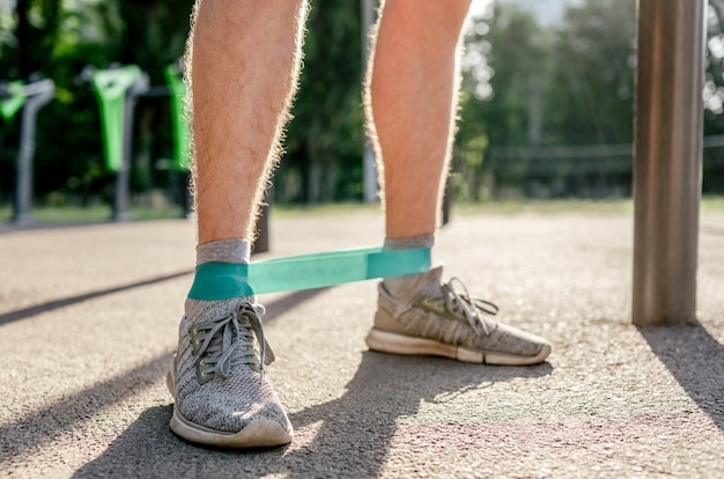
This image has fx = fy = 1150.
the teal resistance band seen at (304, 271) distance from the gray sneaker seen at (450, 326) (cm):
27
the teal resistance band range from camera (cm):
170
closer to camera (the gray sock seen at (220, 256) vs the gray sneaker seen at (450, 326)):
gray sock
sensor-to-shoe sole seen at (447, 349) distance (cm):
183
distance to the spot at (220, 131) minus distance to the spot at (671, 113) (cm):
-39
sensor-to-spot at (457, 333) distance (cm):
181
